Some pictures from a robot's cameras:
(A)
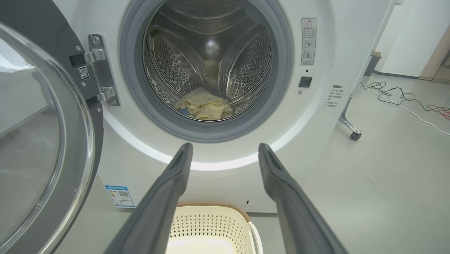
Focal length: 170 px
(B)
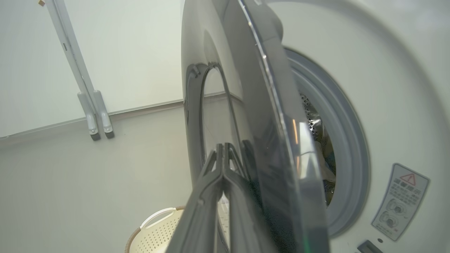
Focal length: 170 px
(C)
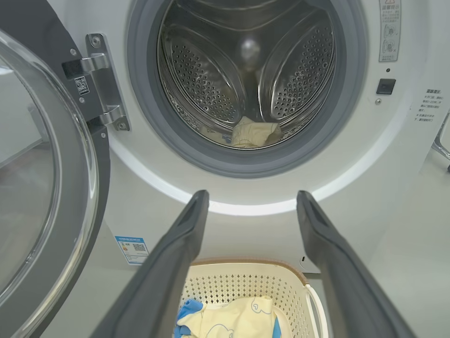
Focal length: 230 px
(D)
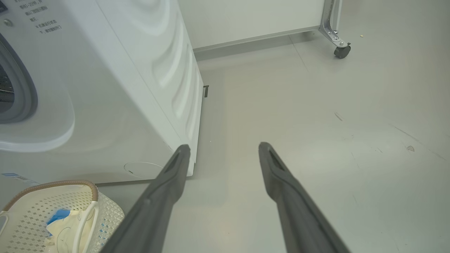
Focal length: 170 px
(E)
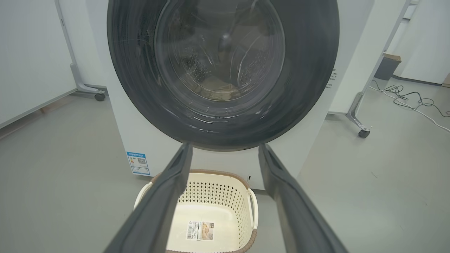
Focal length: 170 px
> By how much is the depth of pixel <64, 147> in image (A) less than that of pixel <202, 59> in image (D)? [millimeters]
672 mm
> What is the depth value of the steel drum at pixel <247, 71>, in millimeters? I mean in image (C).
328 mm
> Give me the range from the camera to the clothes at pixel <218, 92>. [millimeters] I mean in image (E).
470 mm
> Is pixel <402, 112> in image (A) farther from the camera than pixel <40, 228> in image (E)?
Yes
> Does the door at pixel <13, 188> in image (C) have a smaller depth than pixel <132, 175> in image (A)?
Yes
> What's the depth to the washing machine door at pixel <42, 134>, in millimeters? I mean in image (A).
213 mm
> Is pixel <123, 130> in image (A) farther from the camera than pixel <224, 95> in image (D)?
No
